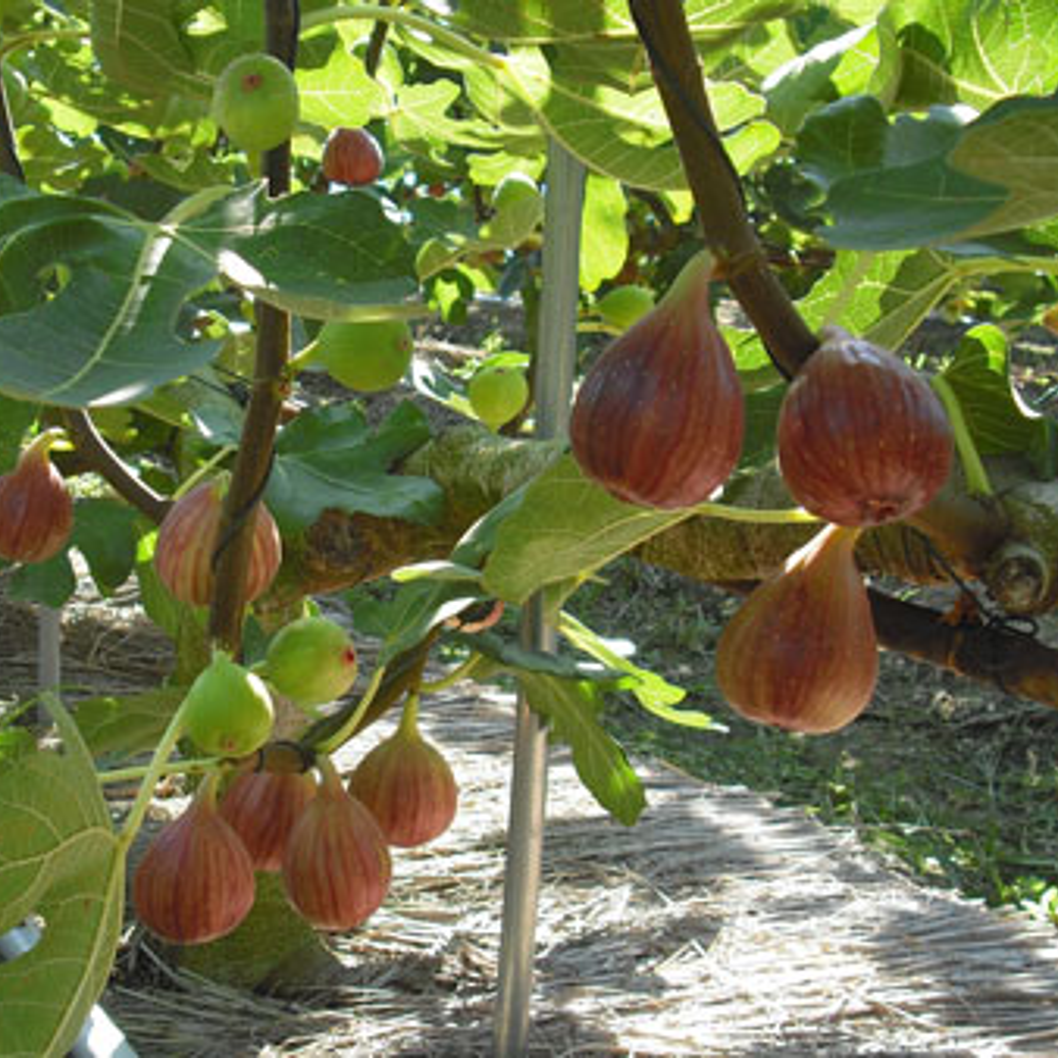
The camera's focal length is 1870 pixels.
is the ripe purple fig at column 662, row 405 thinner than 8 centimeters across Answer: yes
I'd like to know the width of the fig cluster at column 295, row 840. (in cm) Roughly is fine. Answer: The true width of the fig cluster at column 295, row 840 is 12 centimeters.
Figure out the length of the ripe purple fig at column 662, row 405. (in cm) Roughly is fine. Answer: End to end, the ripe purple fig at column 662, row 405 spans about 7 centimeters.
